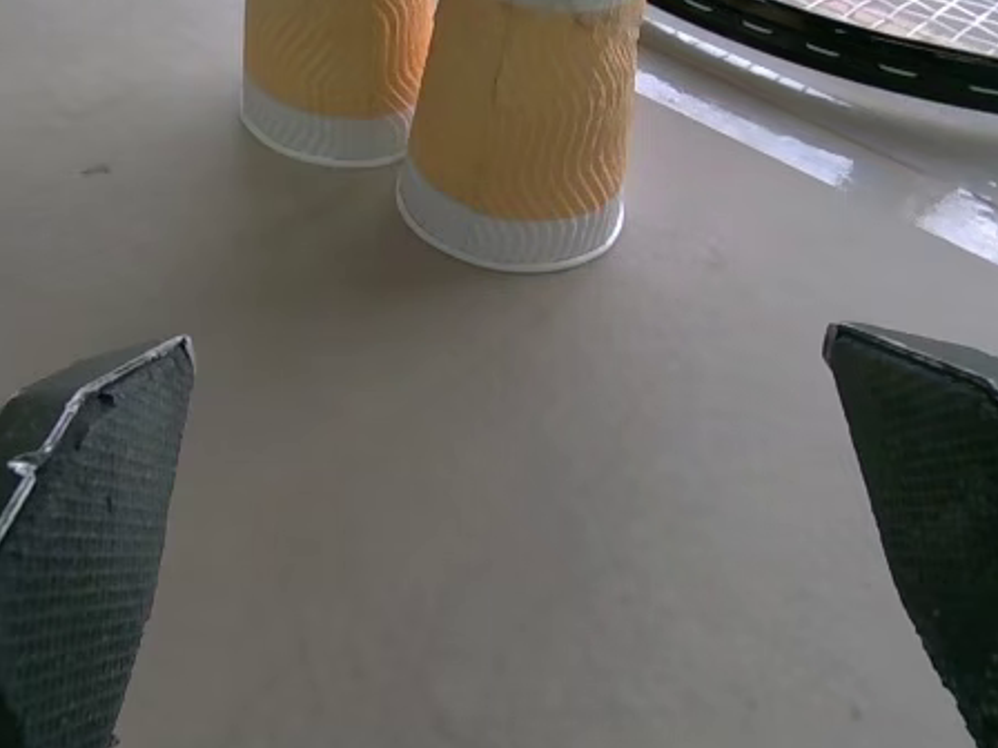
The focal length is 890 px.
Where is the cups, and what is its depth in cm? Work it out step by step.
Pixel: (511, 96)
Endpoints: (422, 83), (632, 105)
Apparent span = sqrt((632 - 422)**2 + (105 - 83)**2) = 211 px
Real span ~ 5.9 cm
Depth = focal length * real span / apparent span = 890 * 5.9 / 211 = 24.9 cm
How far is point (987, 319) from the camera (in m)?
0.25
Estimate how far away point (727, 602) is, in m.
0.18
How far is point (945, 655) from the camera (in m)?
0.08
